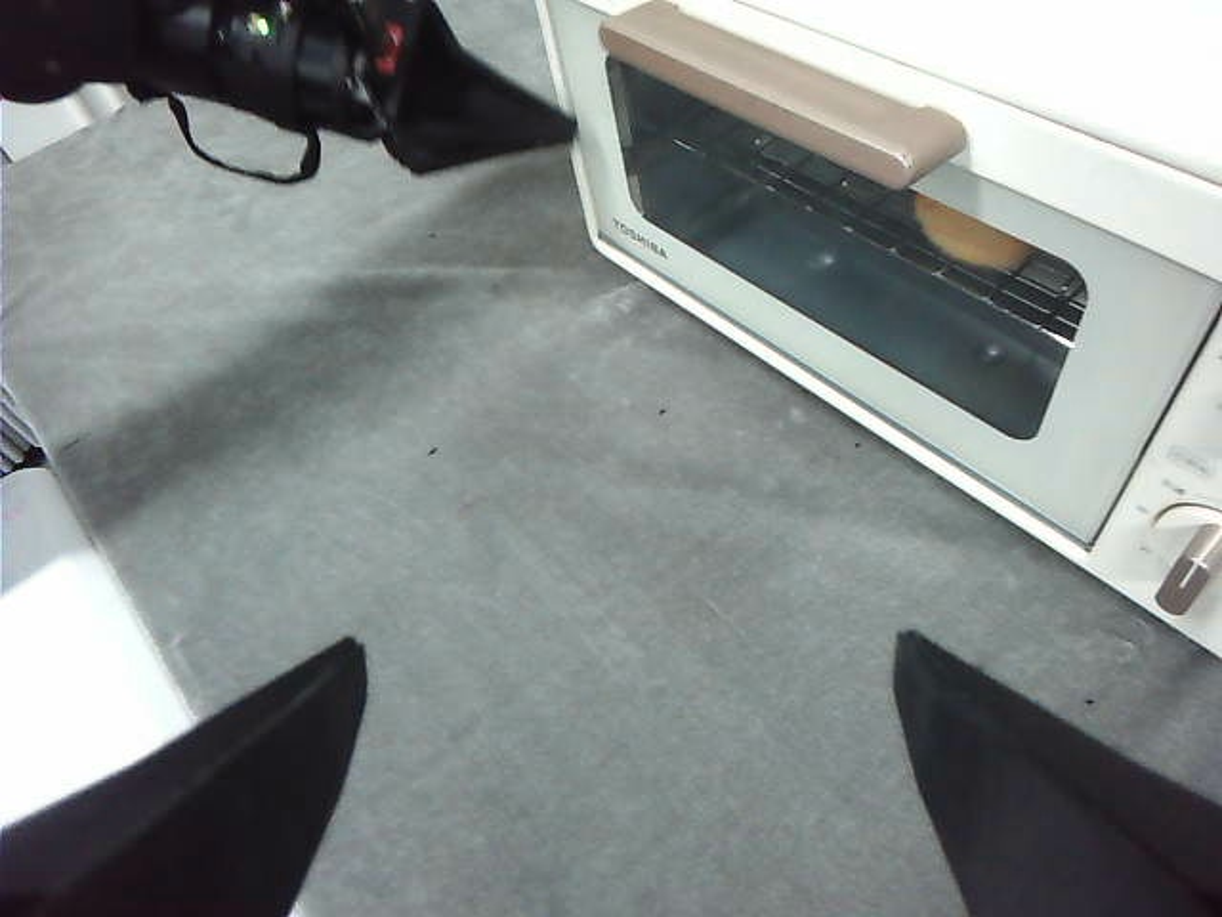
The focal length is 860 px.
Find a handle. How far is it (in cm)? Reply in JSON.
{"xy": [892, 142], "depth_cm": 24.0}
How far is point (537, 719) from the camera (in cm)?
35.6
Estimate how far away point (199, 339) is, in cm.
52.5
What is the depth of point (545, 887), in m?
0.32
